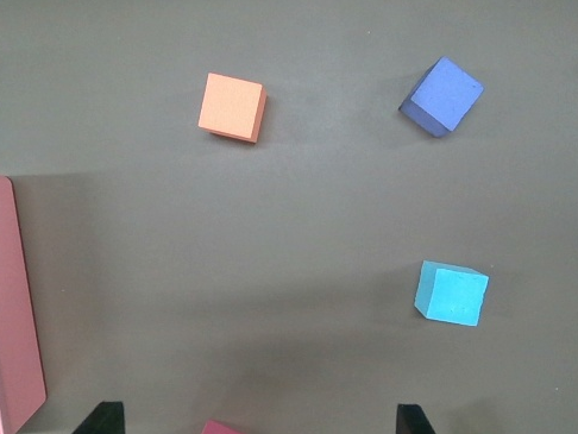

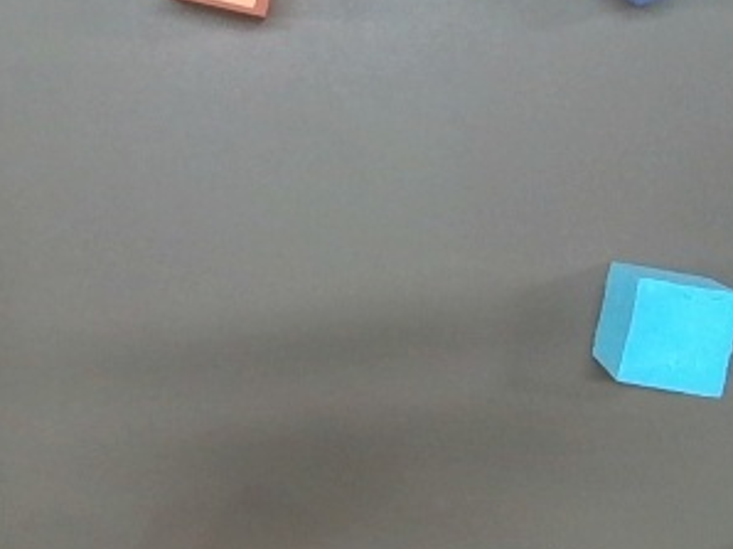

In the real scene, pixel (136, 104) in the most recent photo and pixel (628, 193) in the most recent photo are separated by 29.9 cm, point to point.
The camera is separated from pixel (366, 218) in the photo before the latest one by 57.1 cm.
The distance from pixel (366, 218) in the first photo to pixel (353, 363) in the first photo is 18.7 cm.
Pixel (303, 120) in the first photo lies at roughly 56.6 cm from the camera.
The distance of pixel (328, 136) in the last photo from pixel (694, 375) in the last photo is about 24.7 cm.
